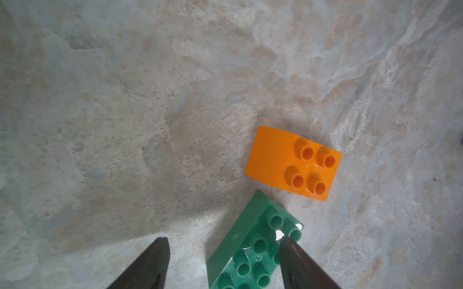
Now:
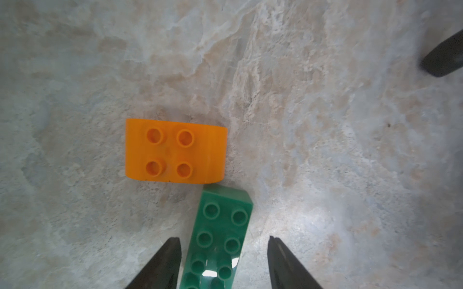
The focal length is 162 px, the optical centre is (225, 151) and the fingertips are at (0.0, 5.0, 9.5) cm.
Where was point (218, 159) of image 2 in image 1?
[331, 182]
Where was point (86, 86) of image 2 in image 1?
[230, 84]
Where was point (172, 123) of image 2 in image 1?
[317, 145]
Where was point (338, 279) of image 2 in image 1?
out of view
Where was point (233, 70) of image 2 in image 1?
[349, 107]
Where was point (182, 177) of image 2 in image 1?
[317, 194]
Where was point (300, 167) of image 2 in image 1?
[372, 198]
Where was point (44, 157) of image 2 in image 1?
[169, 142]
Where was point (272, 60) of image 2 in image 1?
[377, 107]
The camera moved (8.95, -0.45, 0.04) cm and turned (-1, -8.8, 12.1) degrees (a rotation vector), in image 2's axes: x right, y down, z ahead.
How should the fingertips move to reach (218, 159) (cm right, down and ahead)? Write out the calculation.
Same point in image 1: (331, 182)
Lens distortion: small
With the camera's turn undone = (331, 182) rotated by (1, 8.8, -12.1) degrees = (375, 154)
Disparity in x = 375 - 218 = 157 px
Pixels from centre = 375 - 225 = 150 px
Depth = (focal length * move right - pixels from centre * move ahead) / disparity = (162 * 8.95 - 150 * 0.04) / 157 = (1449.9 - 6) / 157 = 1443.9 / 157 = 9.2 cm
Right of the camera = (x - centre x) * depth / focal length = (218 - 225) * 9.2 / 162 = -0.4 cm
Down from the camera = (y - centre y) * depth / focal length = (159 - 151) * 9.2 / 162 = 0.5 cm
Offset = (right, down, depth) - fingertips = (-0.4, 0.5, 9.2) - (0.0, 5.0, 9.5) = (-0.4, -4.5, -0.3) cm
Is that point where the fingertips would close? no
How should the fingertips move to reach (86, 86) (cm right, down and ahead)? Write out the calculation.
Same point in image 1: (230, 84)
Lens distortion: small
With the camera's turn undone = (230, 84) rotated by (1, 8.8, -12.1) degrees = (240, 78)
Disparity in x = 240 - 86 = 154 px
Pixels from centre = 240 - 225 = 15 px
Depth = (focal length * move right - pixels from centre * move ahead) / disparity = (162 * 8.95 - 15 * 0.04) / 154 = (1449.9 - 0.6) / 154 = 1449.3 / 154 = 9.4 cm
Right of the camera ~ -8.1 cm
Down from the camera ~ -3.6 cm
Offset = (right, down, depth) - fingertips = (-8.1, -3.6, 9.4) - (0.0, 5.0, 9.5) = (-8.1, -8.6, -0.1) cm
Is that point where the fingertips would close? no
